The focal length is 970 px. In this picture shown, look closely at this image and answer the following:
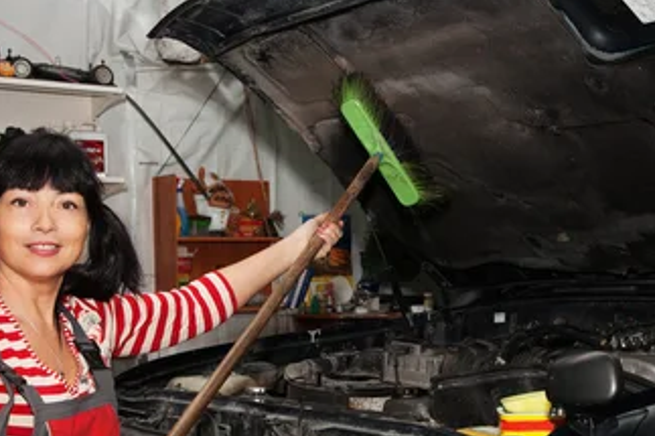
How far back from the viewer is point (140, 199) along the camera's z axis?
5809mm

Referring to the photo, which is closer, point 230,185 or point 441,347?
point 441,347

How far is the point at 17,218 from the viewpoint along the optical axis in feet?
5.74

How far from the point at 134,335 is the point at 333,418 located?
1.54 feet

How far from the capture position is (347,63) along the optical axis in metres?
2.66

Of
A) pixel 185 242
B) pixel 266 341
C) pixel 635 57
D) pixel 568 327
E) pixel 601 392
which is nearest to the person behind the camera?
pixel 601 392

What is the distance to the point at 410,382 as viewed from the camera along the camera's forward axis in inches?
104

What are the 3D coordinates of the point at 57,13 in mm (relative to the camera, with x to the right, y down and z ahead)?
(-1612, -1220, 6025)

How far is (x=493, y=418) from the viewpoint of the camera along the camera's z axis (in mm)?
2149

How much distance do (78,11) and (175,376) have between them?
3.86 metres

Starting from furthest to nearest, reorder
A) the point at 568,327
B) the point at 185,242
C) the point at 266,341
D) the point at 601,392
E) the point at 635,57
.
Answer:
1. the point at 185,242
2. the point at 266,341
3. the point at 568,327
4. the point at 635,57
5. the point at 601,392

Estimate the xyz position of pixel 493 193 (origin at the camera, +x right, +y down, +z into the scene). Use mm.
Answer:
(484, -70, 2824)

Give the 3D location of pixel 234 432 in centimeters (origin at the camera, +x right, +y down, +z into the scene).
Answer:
(-21, 47, 213)

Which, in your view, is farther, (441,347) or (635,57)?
(441,347)

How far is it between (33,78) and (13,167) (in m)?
3.86

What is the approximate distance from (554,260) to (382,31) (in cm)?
97

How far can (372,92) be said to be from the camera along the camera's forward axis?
2.70 metres

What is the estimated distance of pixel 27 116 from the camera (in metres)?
5.79

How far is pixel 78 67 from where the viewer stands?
6055 mm

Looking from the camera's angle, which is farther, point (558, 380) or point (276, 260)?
point (276, 260)

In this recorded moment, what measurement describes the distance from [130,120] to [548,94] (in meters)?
3.82

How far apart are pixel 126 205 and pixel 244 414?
12.8 feet

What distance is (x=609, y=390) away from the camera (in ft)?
5.03
